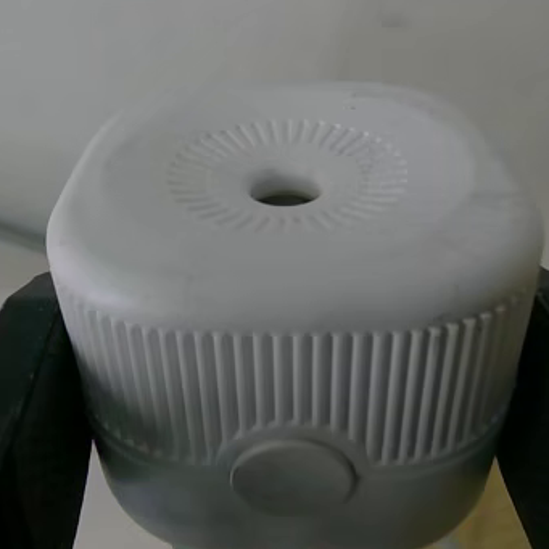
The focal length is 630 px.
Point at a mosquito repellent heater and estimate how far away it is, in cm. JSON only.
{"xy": [290, 280], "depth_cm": 6.1}
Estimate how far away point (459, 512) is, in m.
0.077
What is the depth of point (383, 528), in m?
0.073
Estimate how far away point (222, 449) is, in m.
0.067
